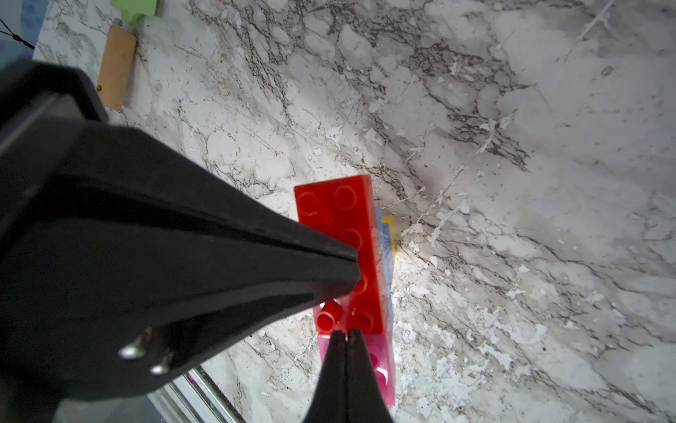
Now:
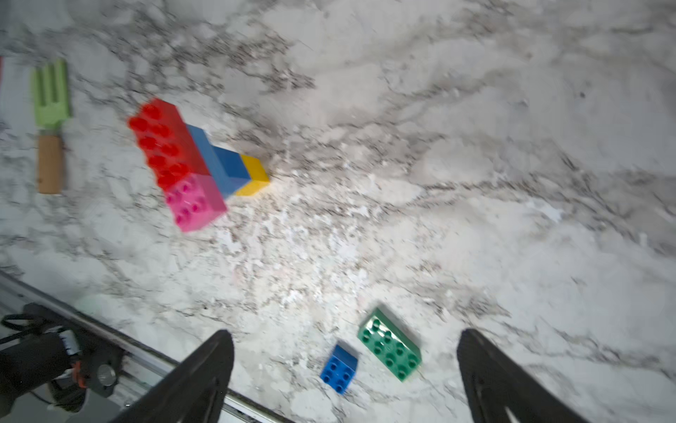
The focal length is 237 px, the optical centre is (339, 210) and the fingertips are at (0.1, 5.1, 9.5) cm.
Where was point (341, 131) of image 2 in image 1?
[530, 248]
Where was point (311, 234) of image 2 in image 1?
[418, 341]
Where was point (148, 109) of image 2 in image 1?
[342, 189]
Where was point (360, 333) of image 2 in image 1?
out of view
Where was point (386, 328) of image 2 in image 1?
out of view
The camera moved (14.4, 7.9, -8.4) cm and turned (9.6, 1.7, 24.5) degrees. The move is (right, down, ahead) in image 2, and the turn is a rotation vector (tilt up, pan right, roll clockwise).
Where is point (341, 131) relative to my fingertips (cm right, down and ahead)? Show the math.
Same point in image 1: (530, 248)
Lens distortion: small
Corrected for the turn = (530, 248) rotated by (-9.6, -1.7, -24.5) degrees = (528, 206)
Shift in x = 528 - 341 = 187 px
Pixels from centre = 528 - 339 = 189 px
Depth = (focal length · move right - pixels from centre · move ahead) / shift = (237 · 14.4 - 189 · (-8.4)) / 187 = (3412.8 - (-1587.6)) / 187 = 5000.4 / 187 = 26.7 cm
Right of the camera ≈ 0.2 cm
Down from the camera ≈ -8.3 cm
Offset = (right, down, depth) - fingertips = (0.2, -8.3, 26.7) - (0.1, 5.1, 9.5) = (0.1, -13.4, 17.2) cm
If I closed now, would that point be between the fingertips? no
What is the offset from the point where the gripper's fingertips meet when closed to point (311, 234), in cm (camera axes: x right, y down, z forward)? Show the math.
Same point in image 1: (418, 341)
Lens distortion: small
Corrected for the turn = (418, 341) rotated by (-9.6, -1.7, -24.5) degrees = (478, 346)
Shift in x = 478 - 311 = 167 px
Pixels from centre = 478 - 339 = 139 px
Depth = (focal length · move right - pixels from centre · move ahead) / shift = (237 · 14.4 - 139 · (-8.4)) / 167 = (3412.8 - (-1167.6)) / 167 = 4580.4 / 167 = 27.4 cm
Right of the camera ≈ -3.2 cm
Down from the camera ≈ 2.6 cm
Offset = (right, down, depth) - fingertips = (-3.2, 2.6, 27.4) - (0.1, 5.1, 9.5) = (-3.3, -2.5, 17.9) cm
If I closed now, would that point be between the fingertips? no
